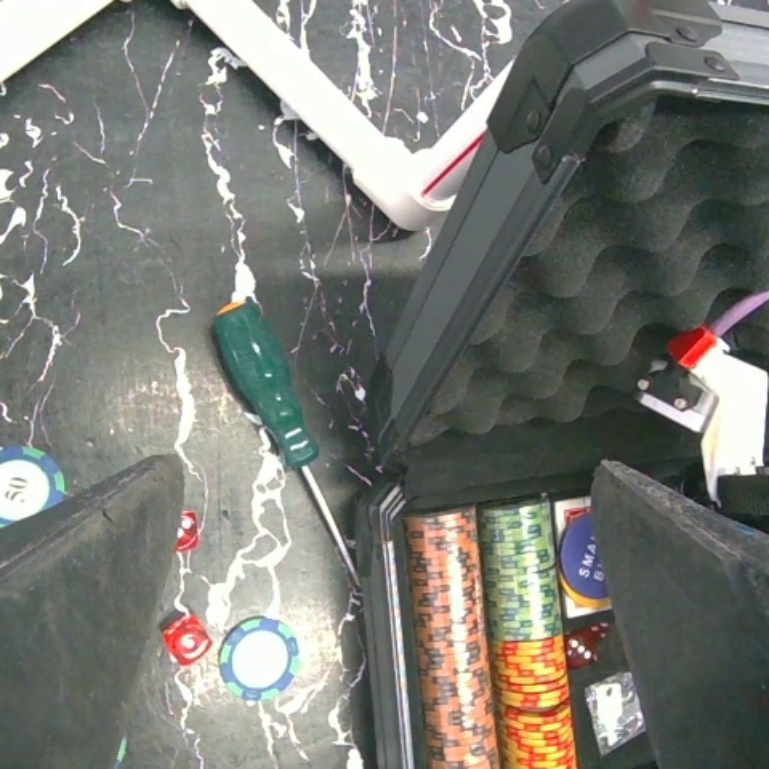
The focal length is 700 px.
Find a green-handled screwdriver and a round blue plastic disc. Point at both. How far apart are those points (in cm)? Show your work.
Green-handled screwdriver: at (249, 345), depth ≈ 33.9 cm
Round blue plastic disc: at (18, 484), depth ≈ 31.6 cm
Gap in the image plane ≈ 12.1 cm
Depth gap = 33.9 - 31.6 = 2.3 cm
Total distance = √(gap in the image plane² + depth gap²) = √(12.1² + 2.3²) = 12.3 cm
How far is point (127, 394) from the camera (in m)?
0.339
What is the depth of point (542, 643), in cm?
35.1
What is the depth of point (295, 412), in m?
0.348
